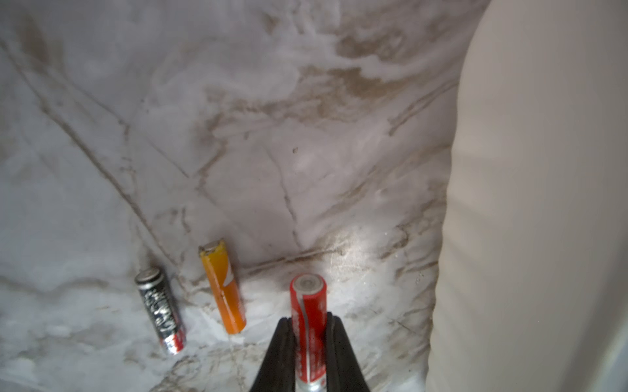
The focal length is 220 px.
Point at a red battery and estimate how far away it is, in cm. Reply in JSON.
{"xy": [308, 286], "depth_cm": 8.1}
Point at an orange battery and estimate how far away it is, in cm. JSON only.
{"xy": [212, 253], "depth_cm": 9.2}
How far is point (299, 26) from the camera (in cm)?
7.3
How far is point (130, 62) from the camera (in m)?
0.07
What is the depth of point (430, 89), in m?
0.08
